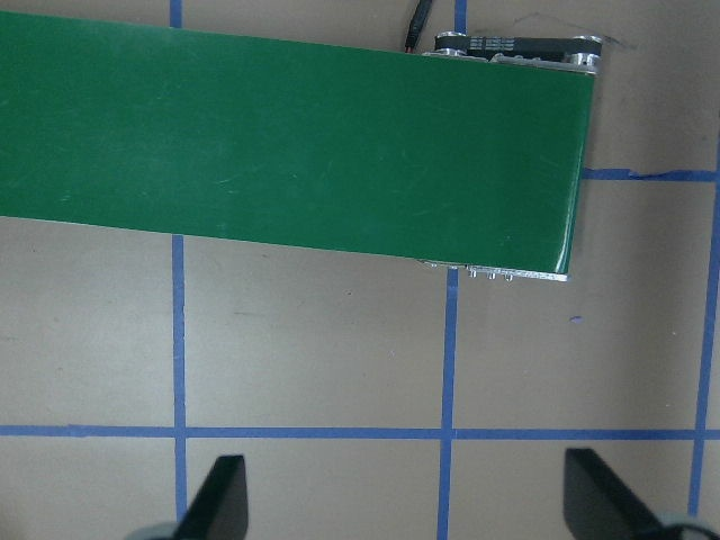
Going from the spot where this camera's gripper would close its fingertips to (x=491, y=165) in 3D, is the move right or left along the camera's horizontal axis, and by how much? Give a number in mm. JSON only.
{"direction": "right", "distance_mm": 83}

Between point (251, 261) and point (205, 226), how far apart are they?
0.273 feet

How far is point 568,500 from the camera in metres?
0.143

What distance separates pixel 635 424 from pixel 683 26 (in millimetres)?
364

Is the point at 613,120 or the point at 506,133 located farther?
the point at 613,120

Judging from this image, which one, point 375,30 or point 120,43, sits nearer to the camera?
point 120,43

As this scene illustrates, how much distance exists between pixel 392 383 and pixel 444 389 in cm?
5.0

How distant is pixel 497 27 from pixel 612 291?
25.8cm

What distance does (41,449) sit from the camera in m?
0.480

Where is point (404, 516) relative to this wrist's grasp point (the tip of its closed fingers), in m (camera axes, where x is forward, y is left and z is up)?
(0.334, -0.025, -0.178)

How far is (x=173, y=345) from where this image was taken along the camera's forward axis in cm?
47.3

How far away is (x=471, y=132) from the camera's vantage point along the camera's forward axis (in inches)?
15.35

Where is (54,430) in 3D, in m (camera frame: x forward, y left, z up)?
(0.477, 0.288, -0.151)

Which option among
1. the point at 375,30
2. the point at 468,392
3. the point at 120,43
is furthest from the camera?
the point at 468,392

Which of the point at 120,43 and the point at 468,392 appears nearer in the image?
the point at 120,43

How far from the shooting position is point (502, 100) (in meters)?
0.388

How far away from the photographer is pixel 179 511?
48.9 centimetres

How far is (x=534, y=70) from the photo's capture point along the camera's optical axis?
0.385 metres

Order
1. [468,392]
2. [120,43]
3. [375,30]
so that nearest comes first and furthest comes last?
[120,43] < [375,30] < [468,392]

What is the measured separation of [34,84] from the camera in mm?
381

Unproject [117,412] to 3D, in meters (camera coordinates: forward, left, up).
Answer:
(0.478, 0.230, -0.134)

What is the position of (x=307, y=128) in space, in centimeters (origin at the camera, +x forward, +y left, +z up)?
(38.7, 4.4, 10.3)

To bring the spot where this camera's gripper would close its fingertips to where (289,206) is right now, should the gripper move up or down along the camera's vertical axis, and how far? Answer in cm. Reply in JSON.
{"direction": "up", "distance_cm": 10.5}

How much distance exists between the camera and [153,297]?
1.534 ft

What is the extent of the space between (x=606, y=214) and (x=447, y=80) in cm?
20.0

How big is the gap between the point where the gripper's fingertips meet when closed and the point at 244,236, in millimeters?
266

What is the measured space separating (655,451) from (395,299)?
0.948ft
